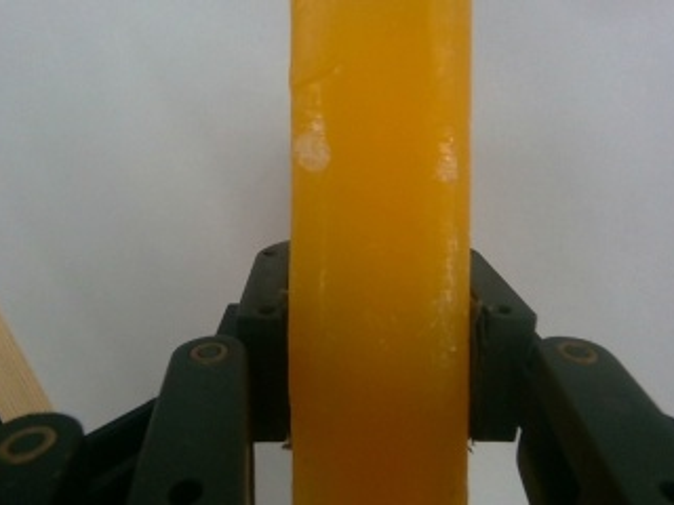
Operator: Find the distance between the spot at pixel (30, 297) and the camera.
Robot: About 0.171 m
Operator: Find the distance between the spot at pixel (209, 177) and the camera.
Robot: About 0.174 m
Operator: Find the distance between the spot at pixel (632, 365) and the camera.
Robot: About 0.176 m
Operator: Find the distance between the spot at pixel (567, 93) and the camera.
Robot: About 0.177 m
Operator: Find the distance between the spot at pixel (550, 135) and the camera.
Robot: About 0.177 m
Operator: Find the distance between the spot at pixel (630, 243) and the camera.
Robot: About 0.176 m
